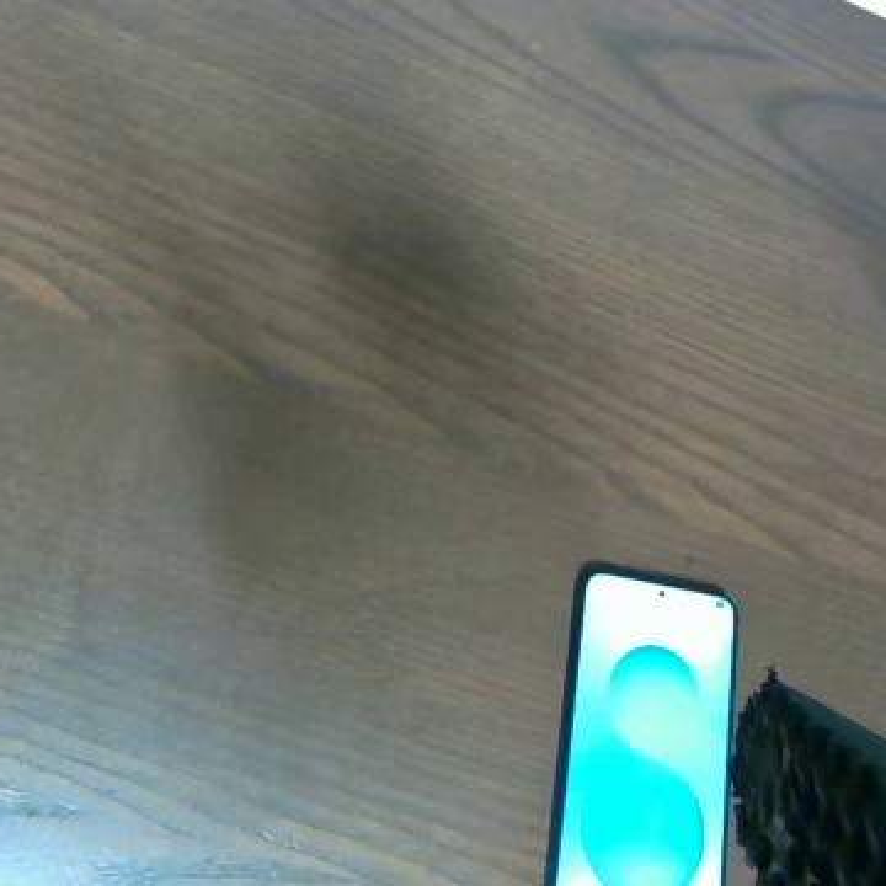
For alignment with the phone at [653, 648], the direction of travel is right.
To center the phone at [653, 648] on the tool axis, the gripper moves 13 cm right and 16 cm down.
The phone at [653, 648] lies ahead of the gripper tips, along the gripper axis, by 20 cm.
